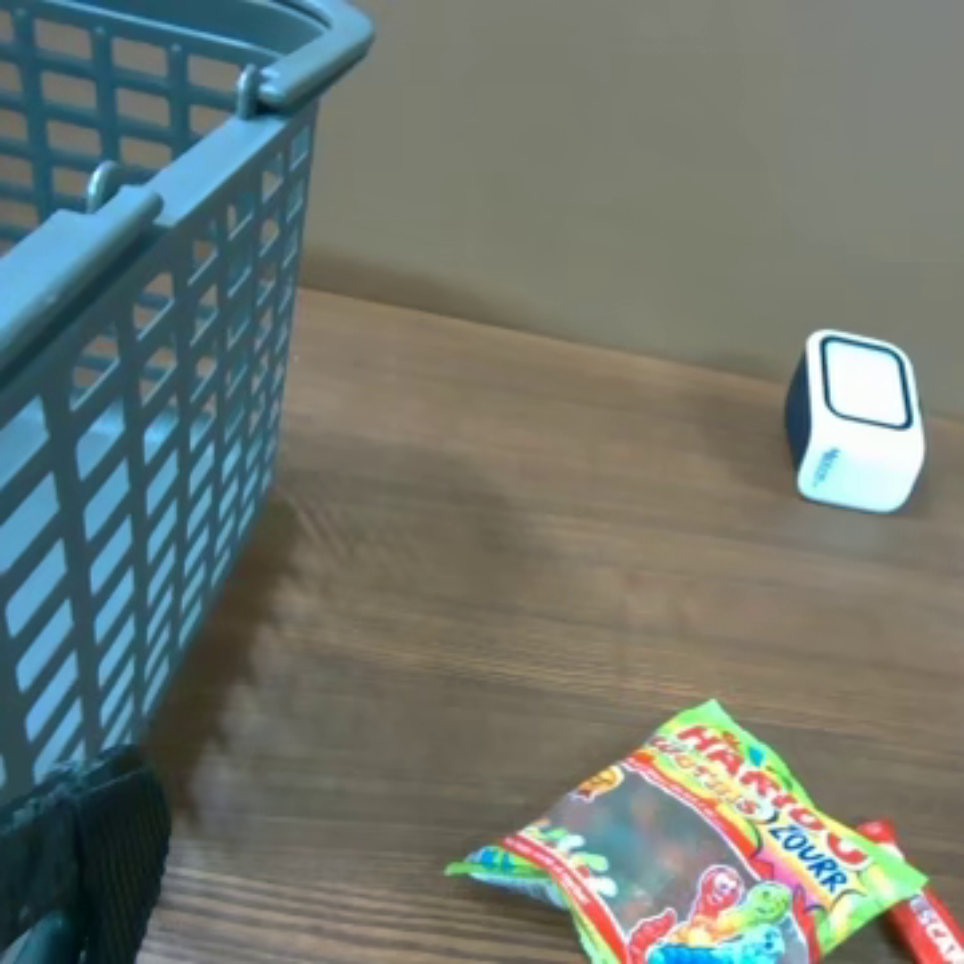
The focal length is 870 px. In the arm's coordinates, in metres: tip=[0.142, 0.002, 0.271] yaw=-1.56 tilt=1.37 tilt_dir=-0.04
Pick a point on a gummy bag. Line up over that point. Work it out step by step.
Gummy bag: pixel (702, 871)
Spot straight below the gripper: below the image
Gap right in the image ≈ 0.096 m
Gap up in the image ≈ 0.130 m
Image right, in the arm's axes = (cos(yaw), sin(yaw)) = (cos(-1.56), sin(-1.56)) = (0.011, -1.000)
Image up, in the arm's axes = (-sin(yaw), cos(yaw)) = (1.000, 0.011)
Move = gap right × image right + gap up × image up = 0.096 × (0.011, -1.000) + 0.130 × (1.000, 0.011) = (0.131, -0.095) m
Goal = tip + move = (0.142, 0.002) + (0.131, -0.095) = (0.273, -0.093) m
Distance to move = √(0.131² + (-0.095)²) = 0.162 m
Lined up before moving (within 0.02 m)? 0.162 ≥ 0.02, so no
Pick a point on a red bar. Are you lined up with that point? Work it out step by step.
Red bar: pixel (927, 925)
Spot straight below the gripper: below the image
Gap right in the image ≈ 0.214 m
Gap up in the image ≈ 0.134 m
Image right, in the arm's axes = (cos(yaw), sin(yaw)) = (cos(-1.56), sin(-1.56)) = (0.011, -1.000)
Image up, in the arm's axes = (-sin(yaw), cos(yaw)) = (1.000, 0.011)
Move = gap right × image right + gap up × image up = 0.214 × (0.011, -1.000) + 0.134 × (1.000, 0.011) = (0.136, -0.213) m
Goal = tip + move = (0.142, 0.002) + (0.136, -0.213) = (0.278, -0.211) m
Distance to move = √(0.136² + (-0.213)²) = 0.253 m
Lined up (within 0.02 m)? 0.253 ≥ 0.02, so no
